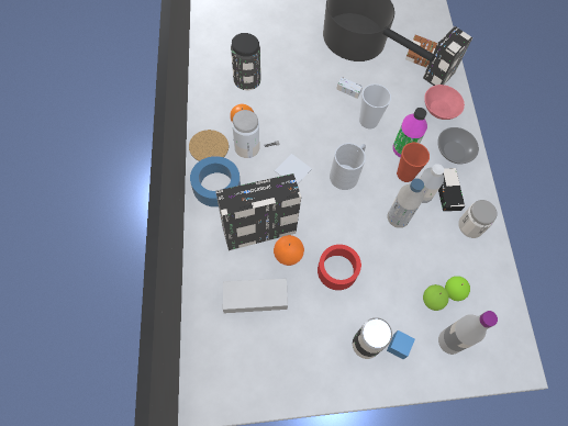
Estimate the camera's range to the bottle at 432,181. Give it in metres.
1.19
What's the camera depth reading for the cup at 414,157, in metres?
1.28
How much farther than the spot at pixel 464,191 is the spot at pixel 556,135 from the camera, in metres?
1.04
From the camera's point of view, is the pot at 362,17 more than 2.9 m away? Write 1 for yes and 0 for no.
0
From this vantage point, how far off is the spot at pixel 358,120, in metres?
1.38
